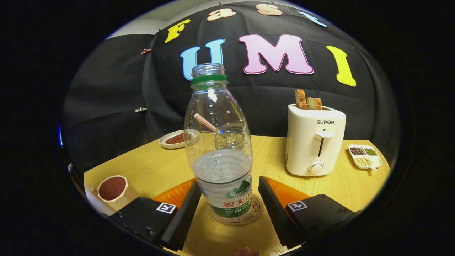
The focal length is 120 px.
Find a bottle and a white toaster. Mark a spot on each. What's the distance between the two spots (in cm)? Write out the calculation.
Bottle: at (218, 149), depth: about 8.5 cm
White toaster: at (315, 125), depth: about 14.9 cm
Difference in the image plane: about 14.5 cm
Depth difference = 14.9 - 8.5 = 6.4 cm
Total distance = sqrt(difference in the image plane^2 + depth difference^2) = sqrt(14.5^2 + 6.4^2) = 15.8 cm
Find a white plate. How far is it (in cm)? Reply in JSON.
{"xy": [177, 145], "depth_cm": 45.2}
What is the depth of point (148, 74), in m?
0.72
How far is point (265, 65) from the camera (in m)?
0.43
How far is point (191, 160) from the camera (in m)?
0.09
